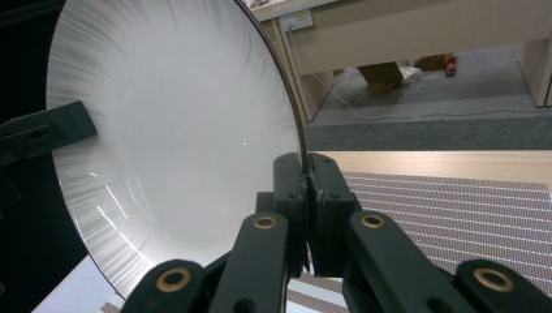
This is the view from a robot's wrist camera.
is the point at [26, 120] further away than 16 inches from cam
Nope
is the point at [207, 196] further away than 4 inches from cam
Yep
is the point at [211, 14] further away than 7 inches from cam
Nope
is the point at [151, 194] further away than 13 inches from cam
Nope
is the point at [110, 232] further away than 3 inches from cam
Yep
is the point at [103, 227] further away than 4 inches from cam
Yep
